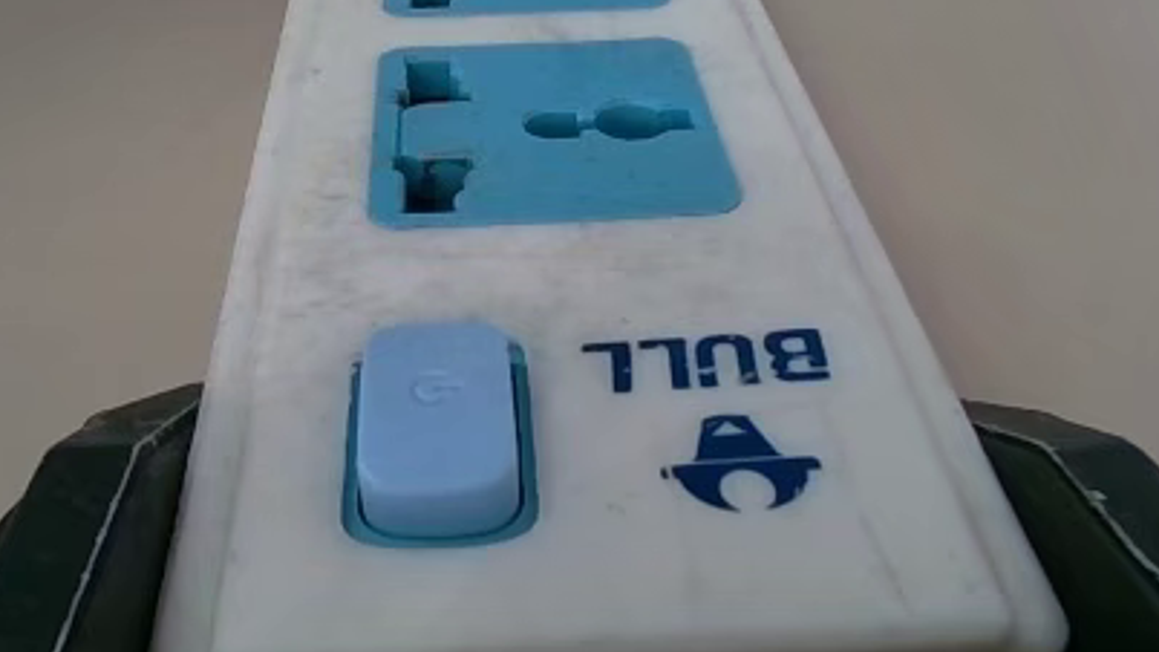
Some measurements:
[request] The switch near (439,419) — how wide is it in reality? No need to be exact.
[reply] Roughly 1 cm
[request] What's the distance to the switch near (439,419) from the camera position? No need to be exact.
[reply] Roughly 8 cm
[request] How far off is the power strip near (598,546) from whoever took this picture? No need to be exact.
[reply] Roughly 7 cm
